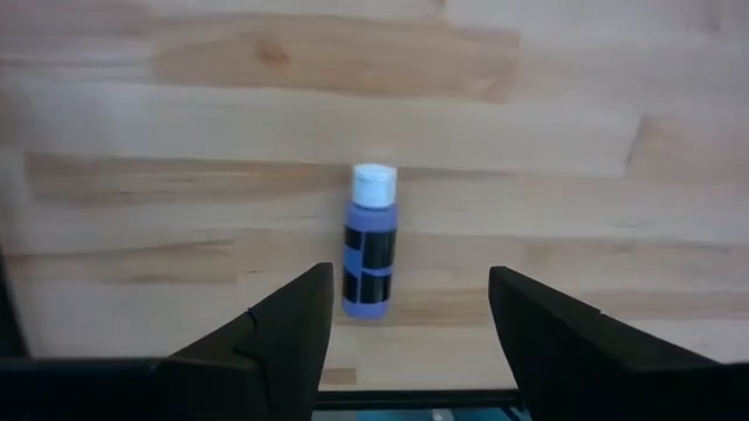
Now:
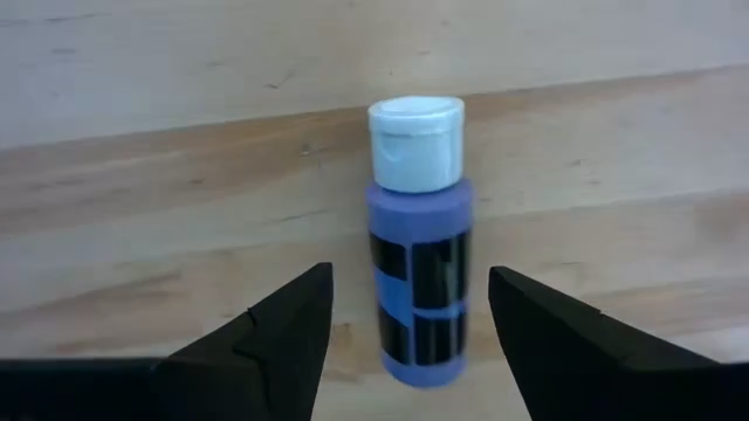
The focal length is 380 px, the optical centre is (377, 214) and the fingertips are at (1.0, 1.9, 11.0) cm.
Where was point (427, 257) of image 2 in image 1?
[372, 239]
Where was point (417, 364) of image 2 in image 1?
[360, 302]
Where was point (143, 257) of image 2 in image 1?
[215, 227]
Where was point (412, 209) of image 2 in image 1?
[367, 215]
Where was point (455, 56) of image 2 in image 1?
[397, 148]
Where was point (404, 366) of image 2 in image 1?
[352, 304]
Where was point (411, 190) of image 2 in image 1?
[368, 205]
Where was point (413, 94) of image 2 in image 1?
[374, 162]
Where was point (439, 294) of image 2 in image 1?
[376, 261]
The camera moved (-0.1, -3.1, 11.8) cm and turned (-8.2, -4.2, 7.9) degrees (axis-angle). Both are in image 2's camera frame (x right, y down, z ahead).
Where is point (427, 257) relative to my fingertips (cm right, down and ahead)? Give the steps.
Same point in image 1: (372, 239)
Lens distortion: small
Without the rotation = (372, 239) rotated by (8.2, 4.2, -7.9) degrees = (400, 183)
Parallax in y = 183 - 257 = -74 px
Pixels from centre = 183 - 214 = -31 px
Depth = (focal length · move down - pixels from centre · move ahead) / parallax = (380 · (-3.1) - (-31) · 11.8) / (-74) = (-1178 - (-365.8)) / (-74) = -812.2 / (-74) = 11.0 cm
Right of the camera = (x - centre x) · depth / focal length = (427 - 377) · 11.0 / 380 = 1.4 cm
Down from the camera = (y - centre y) · depth / focal length = (257 - 214) · 11.0 / 380 = 1.2 cm
Offset = (right, down, depth) - fingertips = (1.4, 1.2, 11.0) - (1.0, 1.9, 11.0) = (0.4, -0.7, 0.0) cm
If I closed now, would that point be between the fingertips? yes
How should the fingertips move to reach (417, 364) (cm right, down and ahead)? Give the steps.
Same point in image 1: (360, 302)
Lens distortion: small
Without the rotation = (360, 302) rotated by (8.2, 4.2, -7.9) degrees = (396, 246)
Parallax in y = 246 - 364 = -118 px
Pixels from centre = 246 - 214 = 32 px
Depth = (focal length · move down - pixels from centre · move ahead) / parallax = (380 · (-3.1) - 32 · 11.8) / (-118) = (-1178 - 377.6) / (-118) = -1555.6 / (-118) = 13.2 cm
Right of the camera = (x - centre x) · depth / focal length = (417 - 377) · 13.2 / 380 = 1.4 cm
Down from the camera = (y - centre y) · depth / focal length = (364 - 214) · 13.2 / 380 = 5.2 cm
Offset = (right, down, depth) - fingertips = (1.4, 5.2, 13.2) - (1.0, 1.9, 11.0) = (0.4, 3.3, 2.2) cm
If I closed now, would that point be between the fingertips? no
